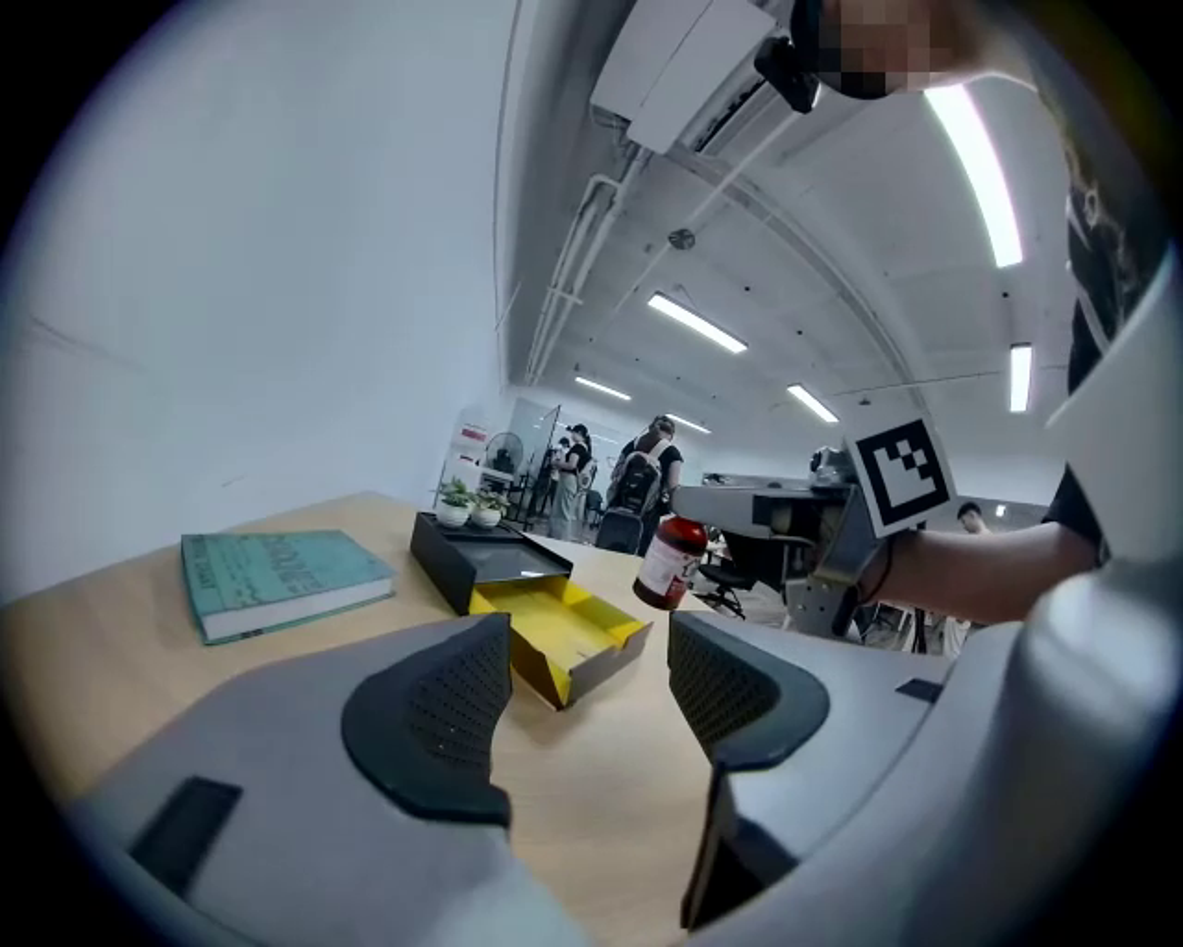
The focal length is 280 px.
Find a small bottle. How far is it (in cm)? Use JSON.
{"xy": [679, 544], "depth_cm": 21.4}
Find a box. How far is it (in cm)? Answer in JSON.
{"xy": [568, 639], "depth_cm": 37.5}
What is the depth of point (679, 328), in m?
4.085
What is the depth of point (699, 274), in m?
2.874
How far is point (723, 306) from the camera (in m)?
3.261
